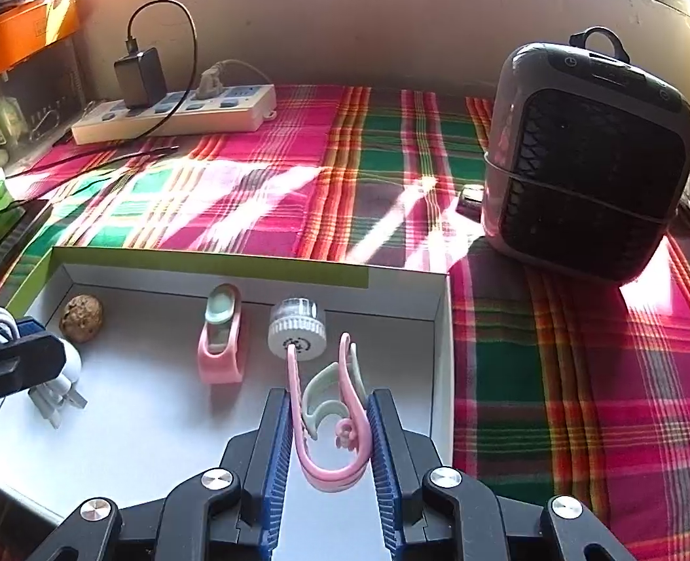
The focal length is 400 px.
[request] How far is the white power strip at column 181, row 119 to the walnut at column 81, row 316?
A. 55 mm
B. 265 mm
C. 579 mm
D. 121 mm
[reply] B
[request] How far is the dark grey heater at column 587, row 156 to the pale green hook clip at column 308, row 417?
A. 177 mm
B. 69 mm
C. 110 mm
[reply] A
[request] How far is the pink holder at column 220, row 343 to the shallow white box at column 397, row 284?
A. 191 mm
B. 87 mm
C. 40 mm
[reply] B
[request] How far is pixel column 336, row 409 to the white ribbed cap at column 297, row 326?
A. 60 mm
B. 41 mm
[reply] A
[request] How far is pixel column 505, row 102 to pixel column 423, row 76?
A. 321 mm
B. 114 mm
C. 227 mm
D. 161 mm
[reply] A
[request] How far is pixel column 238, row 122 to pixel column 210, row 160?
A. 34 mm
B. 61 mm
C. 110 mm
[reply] B
